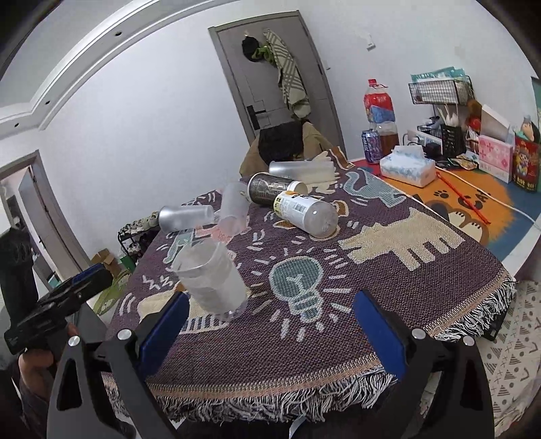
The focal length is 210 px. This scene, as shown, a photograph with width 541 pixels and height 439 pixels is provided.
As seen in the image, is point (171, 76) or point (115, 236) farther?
point (115, 236)

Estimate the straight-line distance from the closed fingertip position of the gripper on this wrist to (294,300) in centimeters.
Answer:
15.0

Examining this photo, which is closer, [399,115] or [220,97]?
[399,115]

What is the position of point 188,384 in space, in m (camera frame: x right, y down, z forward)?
(-0.099, 0.185, 0.187)

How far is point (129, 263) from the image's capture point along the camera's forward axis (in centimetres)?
200.3

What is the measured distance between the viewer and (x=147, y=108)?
146.3cm

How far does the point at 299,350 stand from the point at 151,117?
2.132m

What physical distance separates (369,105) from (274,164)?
1.331 feet

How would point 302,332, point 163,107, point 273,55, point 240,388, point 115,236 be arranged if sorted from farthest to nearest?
point 115,236 > point 163,107 > point 273,55 > point 302,332 > point 240,388

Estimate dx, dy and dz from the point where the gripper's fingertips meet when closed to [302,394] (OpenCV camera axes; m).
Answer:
(0.029, 0.119, 0.021)

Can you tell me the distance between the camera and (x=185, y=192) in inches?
76.11

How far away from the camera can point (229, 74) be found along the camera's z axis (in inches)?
56.56

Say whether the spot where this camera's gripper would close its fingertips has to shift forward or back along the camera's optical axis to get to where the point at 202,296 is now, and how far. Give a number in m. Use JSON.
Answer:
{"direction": "forward", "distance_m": 0.102}

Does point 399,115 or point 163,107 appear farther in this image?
point 163,107

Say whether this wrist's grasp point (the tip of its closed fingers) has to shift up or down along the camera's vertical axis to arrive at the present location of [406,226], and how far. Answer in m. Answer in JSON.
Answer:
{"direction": "up", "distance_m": 0.045}

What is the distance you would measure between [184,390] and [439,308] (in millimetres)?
317

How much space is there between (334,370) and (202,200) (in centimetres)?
66.4

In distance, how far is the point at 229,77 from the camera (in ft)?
4.763

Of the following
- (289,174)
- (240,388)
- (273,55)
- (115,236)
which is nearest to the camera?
(240,388)

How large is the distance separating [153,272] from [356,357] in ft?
1.431

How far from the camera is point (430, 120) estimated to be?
56.6 centimetres

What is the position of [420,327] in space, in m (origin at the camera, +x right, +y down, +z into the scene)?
(0.164, 0.105, 0.165)

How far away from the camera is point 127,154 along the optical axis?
1.635 m

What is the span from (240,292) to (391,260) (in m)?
0.216

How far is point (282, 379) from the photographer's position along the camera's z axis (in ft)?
0.570

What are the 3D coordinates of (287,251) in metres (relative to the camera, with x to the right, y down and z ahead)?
(0.030, 0.035, 0.359)

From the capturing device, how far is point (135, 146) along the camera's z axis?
5.302 ft
